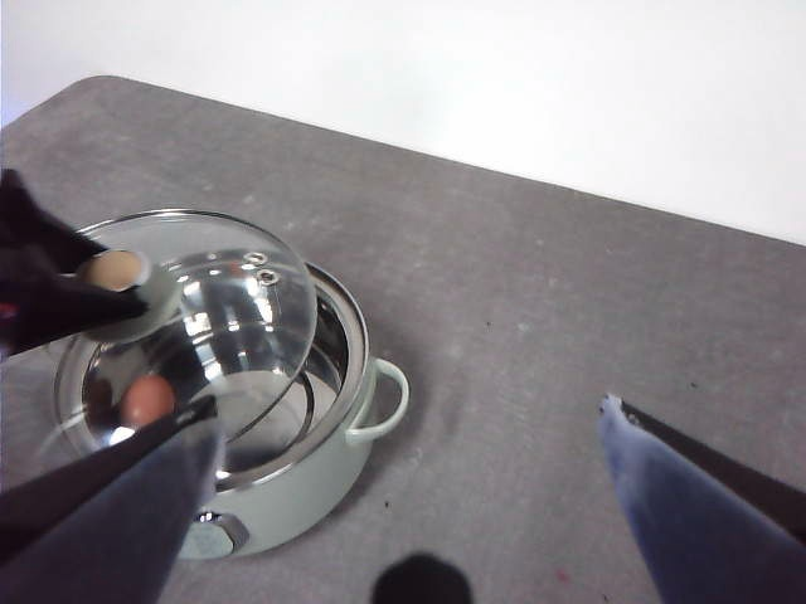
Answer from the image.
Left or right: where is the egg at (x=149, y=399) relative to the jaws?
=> left
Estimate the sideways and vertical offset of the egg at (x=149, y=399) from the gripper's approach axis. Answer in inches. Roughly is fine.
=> left 9 / down 7
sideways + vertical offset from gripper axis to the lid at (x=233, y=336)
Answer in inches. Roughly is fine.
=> left 7 / down 6
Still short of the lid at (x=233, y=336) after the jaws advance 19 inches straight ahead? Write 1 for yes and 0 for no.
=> 0
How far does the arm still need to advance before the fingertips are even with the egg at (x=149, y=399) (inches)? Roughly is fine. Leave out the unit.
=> 12
